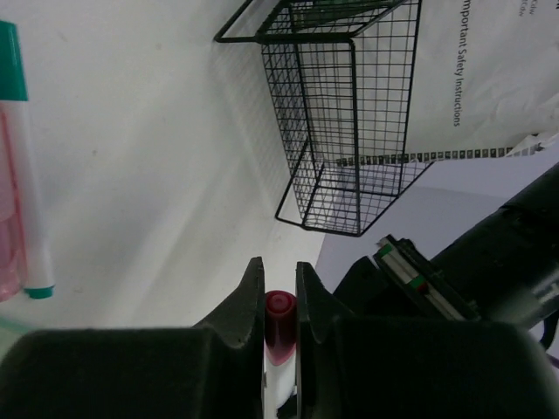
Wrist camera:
Input: How much distance separates the camera from the spot at (195,166)? No need to be exact.
Output: about 0.28 meters
Input: What's the depth of the spot at (175,146) in this frame? No need to be exact.
Output: about 0.26 meters
Input: What distance separates the spot at (38,277) from the camera? No need to be exact.
Output: about 0.16 meters
Input: Roughly how far is the spot at (182,88) from the spot at (175,146) in the actual scene? No need to be exact.
Output: about 0.04 meters
Input: Tell me how far it is between the spot at (38,277) and the spot at (386,92). No need to be exact.
Output: about 0.34 meters
Input: Is it the case that the spot at (502,215) is closer to the camera than the spot at (386,92)?
Output: yes
Input: Is the spot at (182,88) in front of the spot at (242,79), as seen from the camera?
Output: yes
